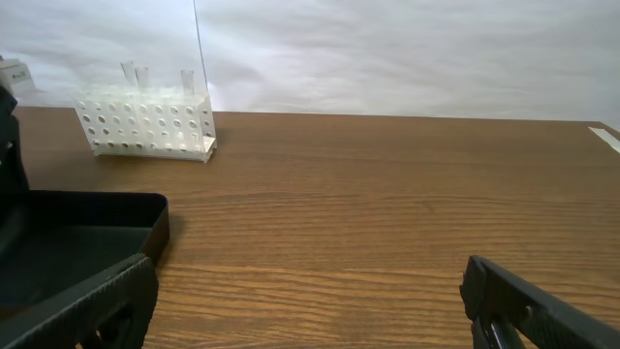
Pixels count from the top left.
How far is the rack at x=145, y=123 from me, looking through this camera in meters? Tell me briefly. Maybe 0.446 m.
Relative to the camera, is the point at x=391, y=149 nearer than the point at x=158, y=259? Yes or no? No
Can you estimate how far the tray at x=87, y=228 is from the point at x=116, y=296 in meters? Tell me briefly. roughly 0.329 m
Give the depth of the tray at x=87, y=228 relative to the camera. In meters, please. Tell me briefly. Around 0.345 m.
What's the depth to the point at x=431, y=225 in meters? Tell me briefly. 0.369 m.
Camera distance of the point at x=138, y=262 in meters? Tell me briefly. Approximately 0.092 m.
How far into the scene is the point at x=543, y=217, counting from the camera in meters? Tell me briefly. 0.383 m or so.
